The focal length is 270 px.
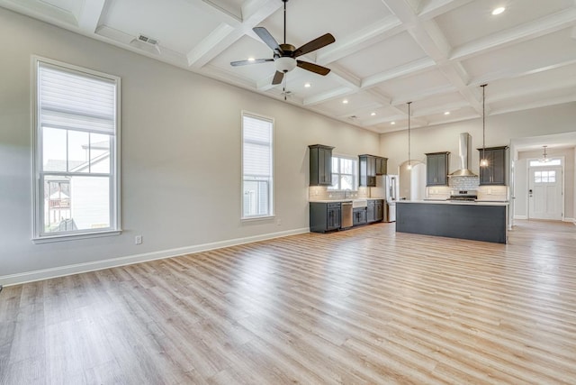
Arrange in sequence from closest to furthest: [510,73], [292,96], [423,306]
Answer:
[423,306] → [510,73] → [292,96]

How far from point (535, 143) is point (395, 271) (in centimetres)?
835

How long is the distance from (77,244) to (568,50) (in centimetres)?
832

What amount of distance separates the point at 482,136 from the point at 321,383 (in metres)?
9.07

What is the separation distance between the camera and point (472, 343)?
6.70ft

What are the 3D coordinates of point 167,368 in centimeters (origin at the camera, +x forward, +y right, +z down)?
(179, -81, 118)

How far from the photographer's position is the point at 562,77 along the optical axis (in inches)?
218

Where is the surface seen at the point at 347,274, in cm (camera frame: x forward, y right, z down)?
(371, 83, 114)

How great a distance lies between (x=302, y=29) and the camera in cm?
390

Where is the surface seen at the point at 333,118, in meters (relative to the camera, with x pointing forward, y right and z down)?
(8.35, 1.42, -2.31)

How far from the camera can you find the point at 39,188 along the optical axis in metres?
3.54

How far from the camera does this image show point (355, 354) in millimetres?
1911

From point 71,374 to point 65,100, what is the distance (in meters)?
3.63

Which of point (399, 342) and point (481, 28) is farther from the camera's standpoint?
point (481, 28)

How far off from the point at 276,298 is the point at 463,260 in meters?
3.39

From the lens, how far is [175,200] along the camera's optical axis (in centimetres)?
480

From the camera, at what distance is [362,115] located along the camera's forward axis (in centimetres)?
827

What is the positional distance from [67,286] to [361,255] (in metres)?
4.33

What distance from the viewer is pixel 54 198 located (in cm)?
370

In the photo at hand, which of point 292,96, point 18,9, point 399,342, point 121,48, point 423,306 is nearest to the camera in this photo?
point 399,342

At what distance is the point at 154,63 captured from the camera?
4.56 meters

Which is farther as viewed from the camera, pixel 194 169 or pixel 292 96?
pixel 292 96

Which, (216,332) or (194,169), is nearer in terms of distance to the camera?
(216,332)
